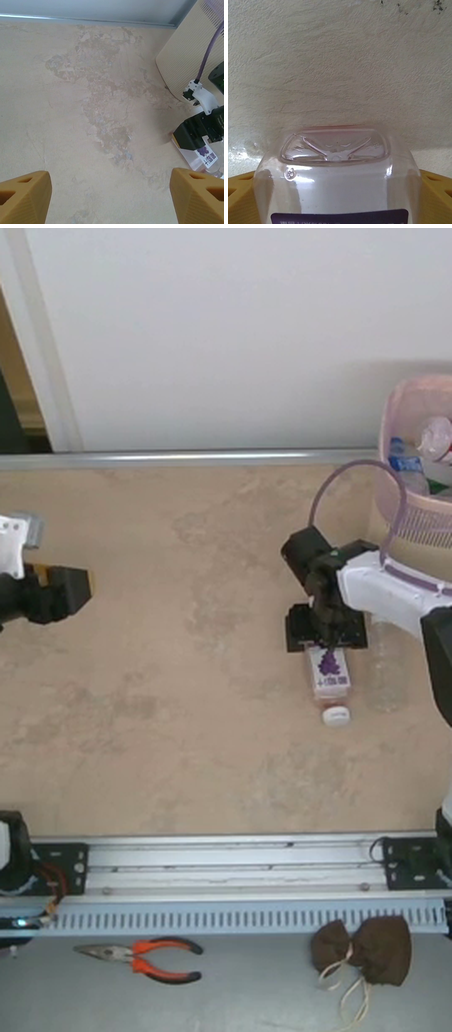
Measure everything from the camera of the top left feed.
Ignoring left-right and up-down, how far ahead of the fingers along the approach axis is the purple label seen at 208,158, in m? The purple label seen at 208,158 is 0.259 m ahead.
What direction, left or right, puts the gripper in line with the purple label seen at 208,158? It's right for the purple label seen at 208,158.
